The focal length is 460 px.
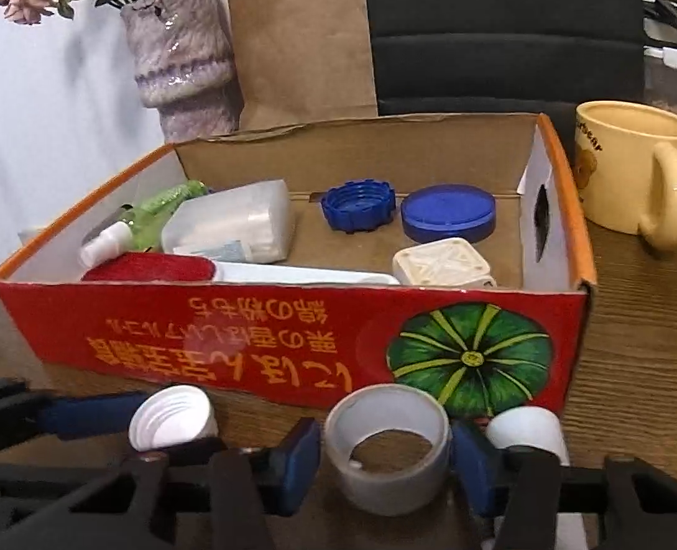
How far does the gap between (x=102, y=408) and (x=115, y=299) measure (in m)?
0.049

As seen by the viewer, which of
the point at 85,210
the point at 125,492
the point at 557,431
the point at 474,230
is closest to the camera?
the point at 125,492

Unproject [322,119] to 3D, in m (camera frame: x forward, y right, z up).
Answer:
(0.494, -0.020, 0.172)

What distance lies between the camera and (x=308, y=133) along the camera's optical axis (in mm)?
366

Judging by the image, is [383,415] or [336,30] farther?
[336,30]

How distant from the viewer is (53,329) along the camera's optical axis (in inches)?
9.19

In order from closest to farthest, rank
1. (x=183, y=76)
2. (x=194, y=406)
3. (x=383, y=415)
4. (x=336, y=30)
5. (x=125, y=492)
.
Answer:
(x=125, y=492) < (x=383, y=415) < (x=194, y=406) < (x=336, y=30) < (x=183, y=76)

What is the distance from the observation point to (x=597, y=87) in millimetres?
334

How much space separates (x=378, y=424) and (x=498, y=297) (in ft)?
0.231

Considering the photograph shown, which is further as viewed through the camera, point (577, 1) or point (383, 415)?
point (577, 1)

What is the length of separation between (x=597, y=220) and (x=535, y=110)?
5.42 inches

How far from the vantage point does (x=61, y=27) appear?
67.3 centimetres

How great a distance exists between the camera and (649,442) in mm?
146

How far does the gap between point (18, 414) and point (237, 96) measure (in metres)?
0.527

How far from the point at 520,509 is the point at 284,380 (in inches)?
5.35

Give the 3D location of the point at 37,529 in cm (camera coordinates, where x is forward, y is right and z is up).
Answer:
(5.3, -4.9, -3.8)

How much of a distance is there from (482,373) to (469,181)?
0.729ft

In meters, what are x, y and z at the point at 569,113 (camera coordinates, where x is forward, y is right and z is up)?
(0.357, 0.200, 0.149)

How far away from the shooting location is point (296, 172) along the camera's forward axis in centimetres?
38.9

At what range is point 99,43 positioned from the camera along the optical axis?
2.184 feet

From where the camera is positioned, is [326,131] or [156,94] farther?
[156,94]

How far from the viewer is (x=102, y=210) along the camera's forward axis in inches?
13.05

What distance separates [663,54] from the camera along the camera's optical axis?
0.290 metres
